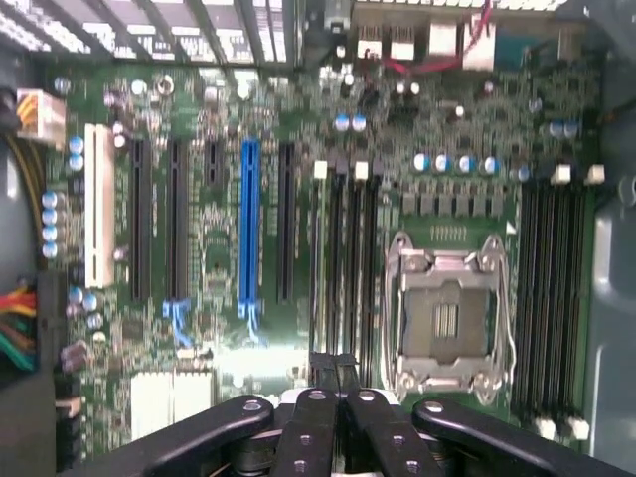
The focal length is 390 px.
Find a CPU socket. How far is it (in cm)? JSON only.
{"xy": [447, 337], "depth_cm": 23.1}
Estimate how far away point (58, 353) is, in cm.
21.2
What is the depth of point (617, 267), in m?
0.224
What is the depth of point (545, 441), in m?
0.086
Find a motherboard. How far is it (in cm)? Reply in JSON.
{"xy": [374, 214], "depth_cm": 22.6}
